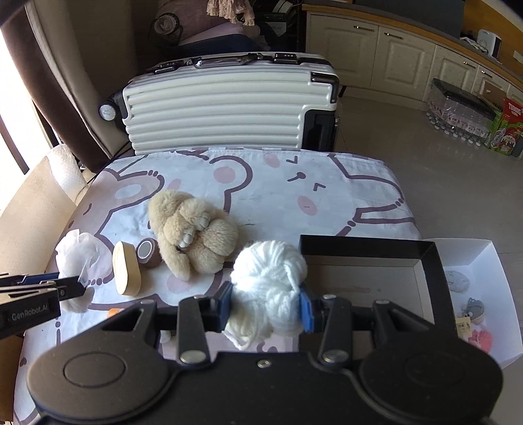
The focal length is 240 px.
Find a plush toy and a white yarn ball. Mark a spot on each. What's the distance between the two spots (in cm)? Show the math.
Plush toy: pixel (195, 233), depth ~ 31.7 cm
White yarn ball: pixel (267, 275), depth ~ 12.8 cm
Difference in the image plane ~ 9.7 cm
Depth difference = 31.7 - 12.8 = 18.9 cm
Distance = sqrt(difference in the image plane**2 + depth difference**2) = sqrt(9.7**2 + 18.9**2) = 21.2 cm
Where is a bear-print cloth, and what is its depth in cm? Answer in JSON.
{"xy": [280, 195], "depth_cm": 43.0}
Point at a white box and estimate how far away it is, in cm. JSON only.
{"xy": [474, 257], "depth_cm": 46.4}
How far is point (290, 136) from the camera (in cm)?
49.3
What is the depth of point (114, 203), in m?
0.44
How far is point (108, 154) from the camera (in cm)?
52.6
